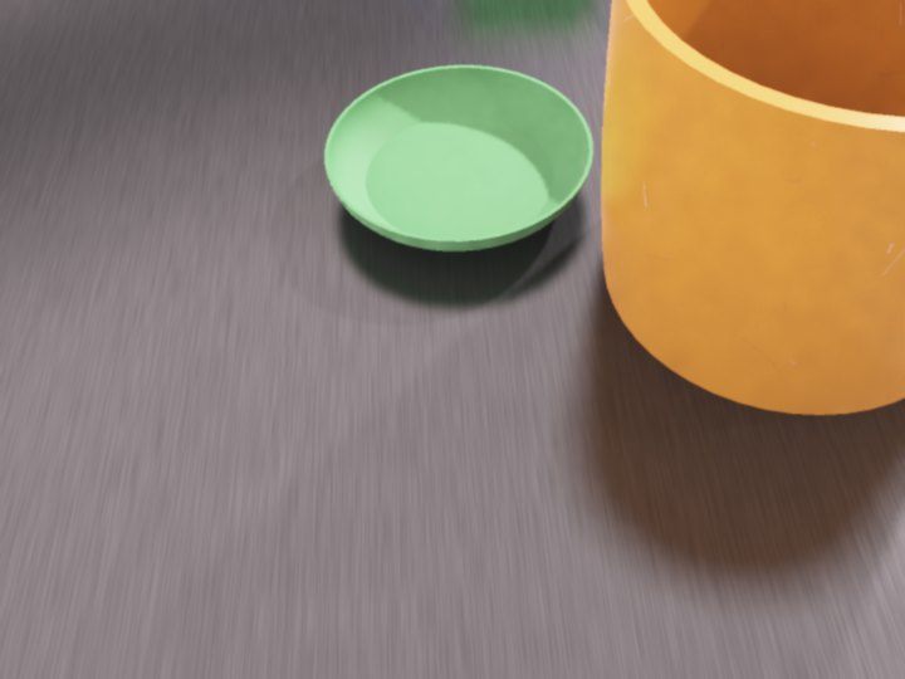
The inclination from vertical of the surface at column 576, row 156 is 43°.
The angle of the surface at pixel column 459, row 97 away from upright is 51°.
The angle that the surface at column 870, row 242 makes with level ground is 89°.
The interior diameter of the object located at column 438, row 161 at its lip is 7.6 centimetres.
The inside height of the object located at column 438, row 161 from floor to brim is 1.1 centimetres.
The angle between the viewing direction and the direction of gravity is 39°.
